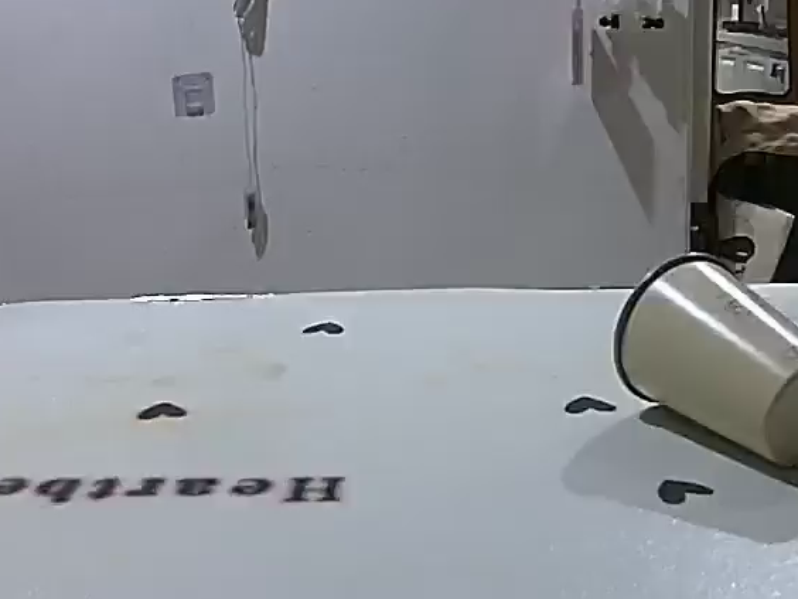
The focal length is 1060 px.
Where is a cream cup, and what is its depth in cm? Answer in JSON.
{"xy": [736, 378], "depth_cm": 48.8}
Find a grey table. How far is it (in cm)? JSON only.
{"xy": [517, 595], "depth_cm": 38.1}
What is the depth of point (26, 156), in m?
1.327
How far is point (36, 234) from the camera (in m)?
1.358
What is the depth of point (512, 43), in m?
1.347
